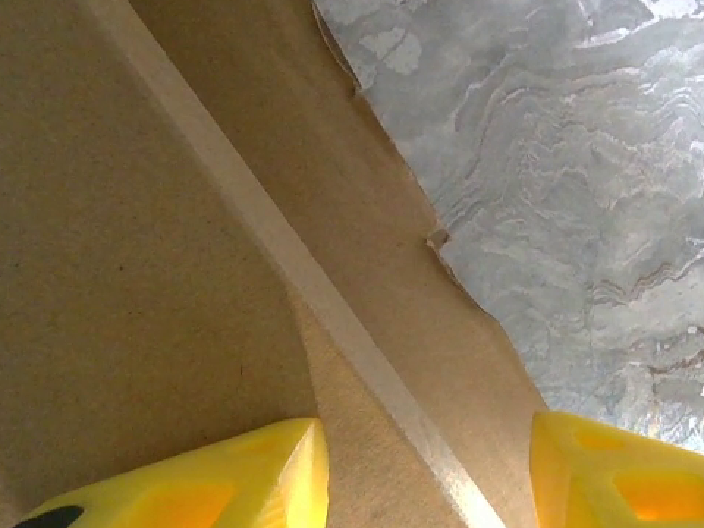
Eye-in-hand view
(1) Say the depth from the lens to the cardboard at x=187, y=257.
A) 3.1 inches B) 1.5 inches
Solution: A
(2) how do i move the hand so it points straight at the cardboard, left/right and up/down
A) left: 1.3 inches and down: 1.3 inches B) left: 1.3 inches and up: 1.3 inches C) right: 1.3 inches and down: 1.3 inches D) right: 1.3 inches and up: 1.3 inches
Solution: B
